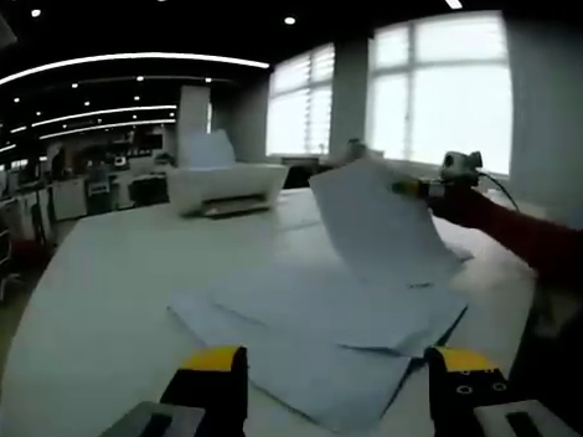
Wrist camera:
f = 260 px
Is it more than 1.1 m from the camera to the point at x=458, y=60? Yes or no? yes
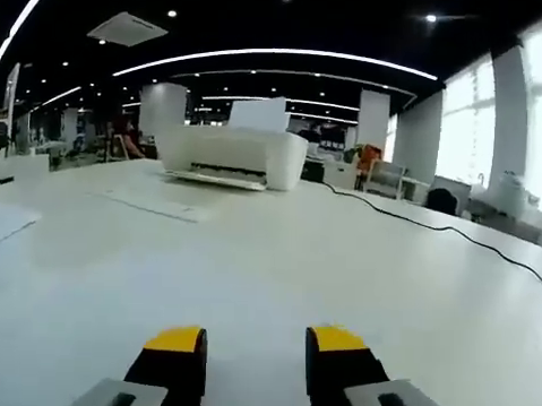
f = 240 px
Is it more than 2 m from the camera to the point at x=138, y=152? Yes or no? yes
